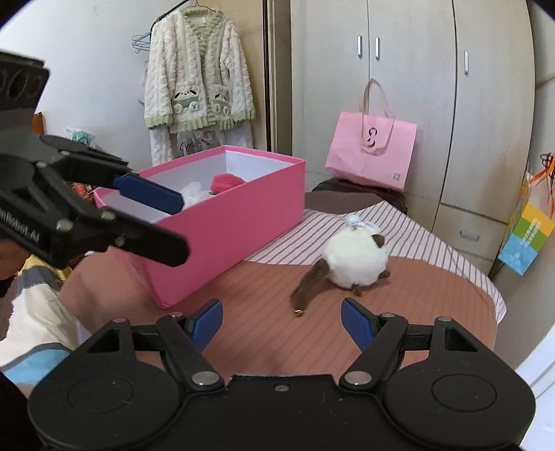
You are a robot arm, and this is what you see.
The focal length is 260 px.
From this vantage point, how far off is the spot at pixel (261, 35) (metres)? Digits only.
1.009
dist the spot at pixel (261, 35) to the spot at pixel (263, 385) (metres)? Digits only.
1.468
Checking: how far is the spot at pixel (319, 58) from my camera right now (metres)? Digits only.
0.871
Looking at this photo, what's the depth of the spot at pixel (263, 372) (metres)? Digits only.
0.218
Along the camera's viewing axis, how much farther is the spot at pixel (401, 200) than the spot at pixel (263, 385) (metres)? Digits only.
0.842
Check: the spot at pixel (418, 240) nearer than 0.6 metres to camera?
Yes.
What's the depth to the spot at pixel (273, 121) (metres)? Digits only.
1.267
